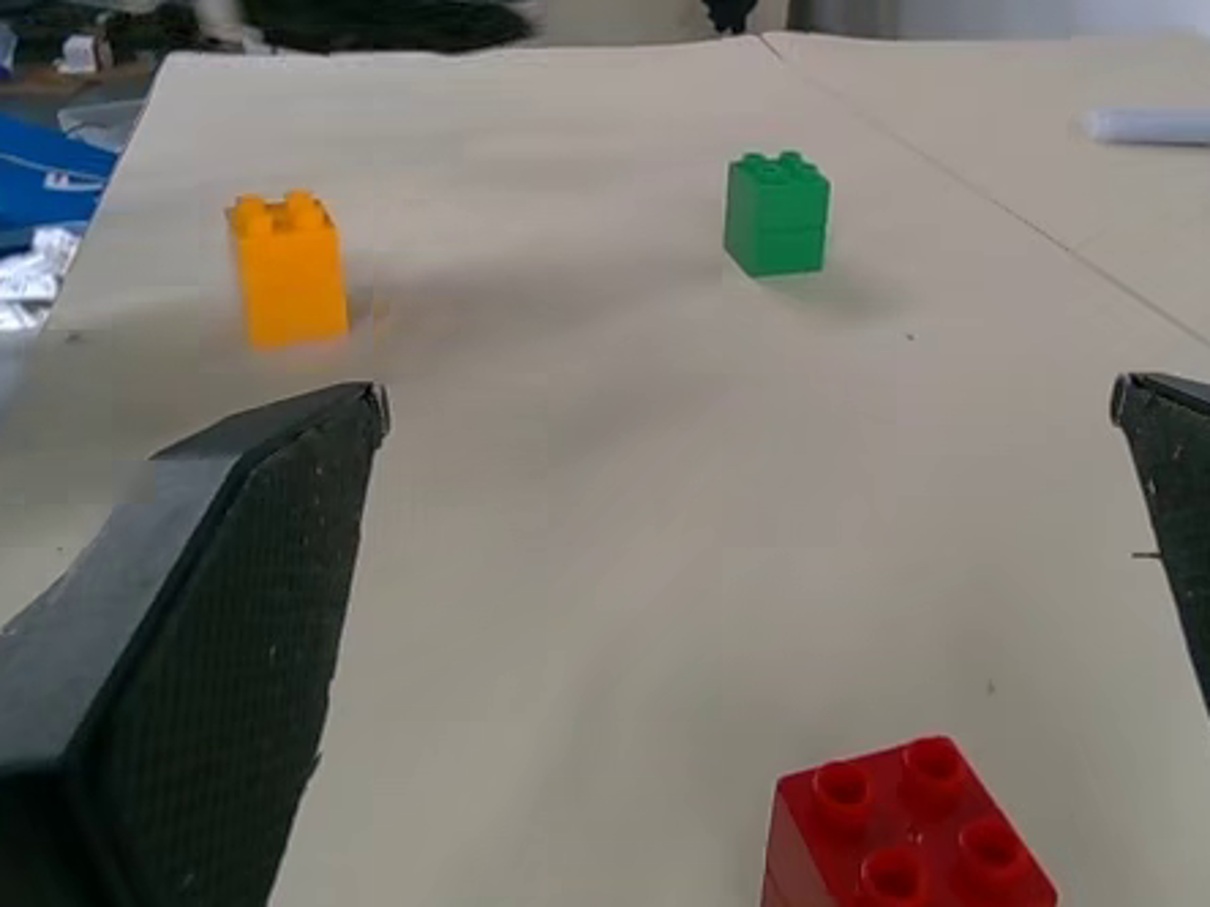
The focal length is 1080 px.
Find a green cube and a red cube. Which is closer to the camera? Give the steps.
Green cube: pixel (780, 194), depth ≈ 40.5 cm
Red cube: pixel (900, 881), depth ≈ 15.0 cm
Compare the depths: 15.0 < 40.5
Closer: red cube
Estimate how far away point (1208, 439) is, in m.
0.088
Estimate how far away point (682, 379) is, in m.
0.341
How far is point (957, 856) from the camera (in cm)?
15.3
